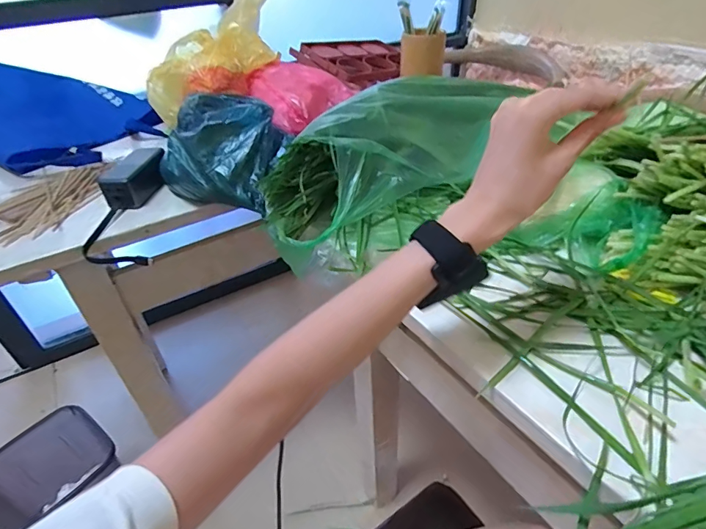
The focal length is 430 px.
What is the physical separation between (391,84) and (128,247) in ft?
1.569

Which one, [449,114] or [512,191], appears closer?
[512,191]

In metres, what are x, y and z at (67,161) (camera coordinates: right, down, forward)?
(-0.544, -0.197, 0.815)

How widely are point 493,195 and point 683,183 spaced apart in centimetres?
30.1

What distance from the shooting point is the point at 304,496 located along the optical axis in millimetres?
1048

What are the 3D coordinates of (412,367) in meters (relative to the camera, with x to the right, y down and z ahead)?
(0.080, 0.140, 0.574)

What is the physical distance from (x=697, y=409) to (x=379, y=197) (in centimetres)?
36.1

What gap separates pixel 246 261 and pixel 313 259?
29.2cm

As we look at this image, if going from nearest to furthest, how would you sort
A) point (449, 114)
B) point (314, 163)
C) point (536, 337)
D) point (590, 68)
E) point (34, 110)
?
point (536, 337), point (314, 163), point (449, 114), point (34, 110), point (590, 68)

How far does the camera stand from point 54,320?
144.6cm

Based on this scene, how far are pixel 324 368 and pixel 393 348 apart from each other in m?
0.278

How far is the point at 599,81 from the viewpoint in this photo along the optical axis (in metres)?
1.389

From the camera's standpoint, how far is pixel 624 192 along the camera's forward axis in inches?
20.63

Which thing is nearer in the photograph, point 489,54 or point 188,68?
point 188,68

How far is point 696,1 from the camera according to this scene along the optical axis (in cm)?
117.0

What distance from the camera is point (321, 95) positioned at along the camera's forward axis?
0.735 m

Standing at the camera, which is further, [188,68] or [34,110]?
[34,110]

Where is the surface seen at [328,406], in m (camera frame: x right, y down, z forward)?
(-0.061, 0.354, 1.060)

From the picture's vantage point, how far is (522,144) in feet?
0.978

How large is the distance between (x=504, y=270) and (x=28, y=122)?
105.0cm

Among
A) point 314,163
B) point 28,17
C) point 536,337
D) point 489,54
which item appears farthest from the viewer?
point 489,54

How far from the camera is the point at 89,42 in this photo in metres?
1.126

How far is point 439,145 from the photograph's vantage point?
0.588 metres
